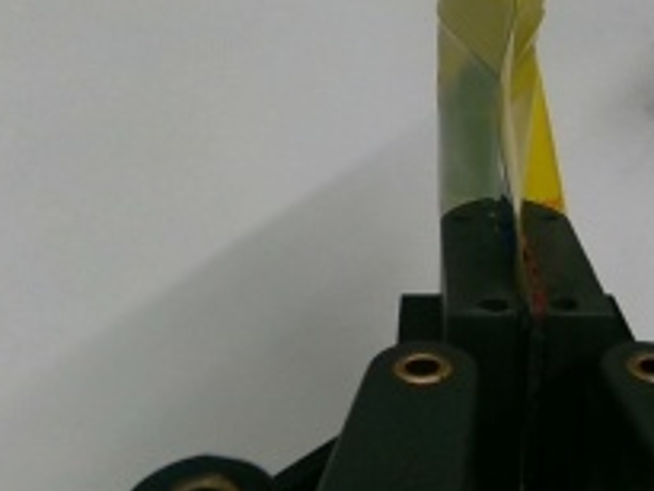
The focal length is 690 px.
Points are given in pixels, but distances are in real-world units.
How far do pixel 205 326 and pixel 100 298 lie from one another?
0.137ft

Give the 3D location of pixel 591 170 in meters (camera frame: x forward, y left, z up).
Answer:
(0.318, -0.127, 0.036)

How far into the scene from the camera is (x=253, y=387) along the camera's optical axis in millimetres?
257

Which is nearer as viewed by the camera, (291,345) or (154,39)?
(291,345)

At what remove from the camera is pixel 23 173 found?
311 millimetres

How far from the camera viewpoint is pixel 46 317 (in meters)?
0.272

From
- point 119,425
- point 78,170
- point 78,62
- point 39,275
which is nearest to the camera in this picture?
point 119,425

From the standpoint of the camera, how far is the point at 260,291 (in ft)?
0.917

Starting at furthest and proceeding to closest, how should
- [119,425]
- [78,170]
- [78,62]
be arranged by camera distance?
[78,62] > [78,170] > [119,425]

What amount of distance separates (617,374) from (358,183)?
0.811 ft

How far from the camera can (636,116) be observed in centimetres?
33.9

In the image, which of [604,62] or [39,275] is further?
[604,62]

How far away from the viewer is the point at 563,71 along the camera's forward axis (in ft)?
1.172

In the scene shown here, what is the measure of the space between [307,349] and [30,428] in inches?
3.74

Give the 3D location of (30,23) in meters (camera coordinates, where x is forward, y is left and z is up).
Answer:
(0.364, 0.145, 0.111)

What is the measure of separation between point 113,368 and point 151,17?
0.641ft

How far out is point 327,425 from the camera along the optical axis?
24.9 centimetres

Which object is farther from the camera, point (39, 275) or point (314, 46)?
point (314, 46)

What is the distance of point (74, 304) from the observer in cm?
27.6

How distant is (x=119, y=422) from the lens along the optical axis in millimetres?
250

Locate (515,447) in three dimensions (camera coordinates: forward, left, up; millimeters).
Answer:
(81, -23, -24)

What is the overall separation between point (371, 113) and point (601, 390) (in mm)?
278

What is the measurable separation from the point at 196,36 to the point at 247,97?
0.051 m
